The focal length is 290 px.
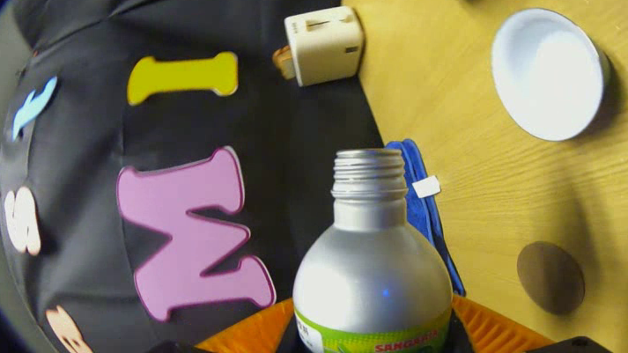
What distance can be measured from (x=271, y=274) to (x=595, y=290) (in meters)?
0.514

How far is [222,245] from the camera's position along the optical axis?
0.526 meters

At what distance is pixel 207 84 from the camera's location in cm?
65.5

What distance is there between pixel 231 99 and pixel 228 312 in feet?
1.759

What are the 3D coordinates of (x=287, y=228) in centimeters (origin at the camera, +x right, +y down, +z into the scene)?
(-5.6, 11.8, 56.0)

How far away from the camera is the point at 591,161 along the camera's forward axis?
5.32 inches

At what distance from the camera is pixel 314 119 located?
65.7 centimetres

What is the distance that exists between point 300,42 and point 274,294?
58.5 cm

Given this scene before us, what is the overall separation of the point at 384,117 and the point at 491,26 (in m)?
0.418

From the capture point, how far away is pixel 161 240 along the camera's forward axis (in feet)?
1.689

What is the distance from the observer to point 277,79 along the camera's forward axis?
0.684 metres

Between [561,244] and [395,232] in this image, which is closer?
[395,232]

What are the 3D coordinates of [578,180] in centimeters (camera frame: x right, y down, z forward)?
(21.0, 0.6, 15.3)

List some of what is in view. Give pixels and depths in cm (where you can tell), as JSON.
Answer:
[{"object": "silver water bottle", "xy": [373, 286]}, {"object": "round brown coaster", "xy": [550, 277], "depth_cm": 19.9}, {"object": "white teacup", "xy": [548, 74]}]

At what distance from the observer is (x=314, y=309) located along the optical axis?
96mm

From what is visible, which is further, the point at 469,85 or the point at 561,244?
the point at 469,85

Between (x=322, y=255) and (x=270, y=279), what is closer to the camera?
(x=322, y=255)

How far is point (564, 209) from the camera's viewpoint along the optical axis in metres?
0.175
